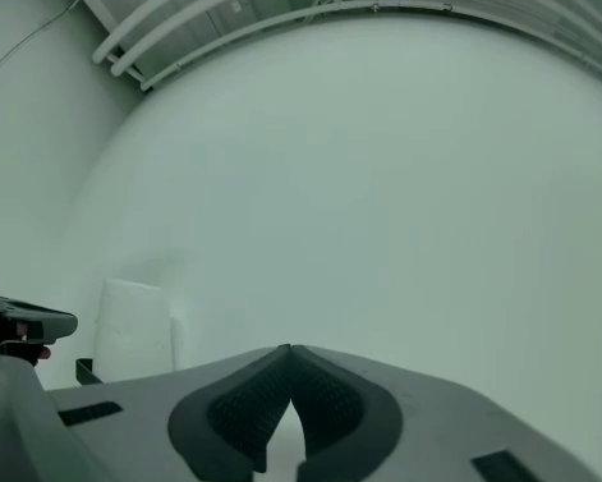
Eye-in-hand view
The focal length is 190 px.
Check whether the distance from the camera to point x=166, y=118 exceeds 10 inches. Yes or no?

Yes.

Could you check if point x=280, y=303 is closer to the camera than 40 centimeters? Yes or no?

Yes.

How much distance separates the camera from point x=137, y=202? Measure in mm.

343 millimeters.

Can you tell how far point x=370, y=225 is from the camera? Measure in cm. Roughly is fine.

20 centimeters.

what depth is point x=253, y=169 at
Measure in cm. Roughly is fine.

27 centimeters.

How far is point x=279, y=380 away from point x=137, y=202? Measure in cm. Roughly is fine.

46 centimeters.

